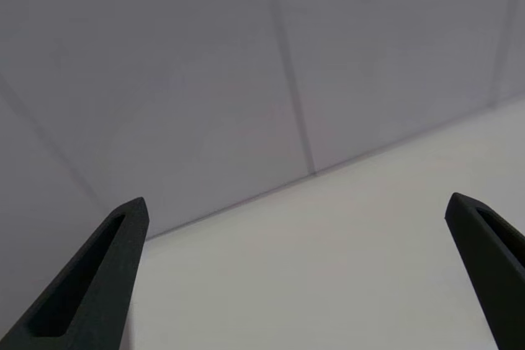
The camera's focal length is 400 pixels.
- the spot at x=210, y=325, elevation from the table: 0cm
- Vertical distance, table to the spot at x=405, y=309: 0cm
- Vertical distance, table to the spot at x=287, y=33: 30cm
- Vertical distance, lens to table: 58cm
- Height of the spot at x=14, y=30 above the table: 43cm
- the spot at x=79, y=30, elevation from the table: 41cm
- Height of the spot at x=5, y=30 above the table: 44cm
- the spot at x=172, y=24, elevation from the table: 37cm
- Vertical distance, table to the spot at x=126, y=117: 27cm
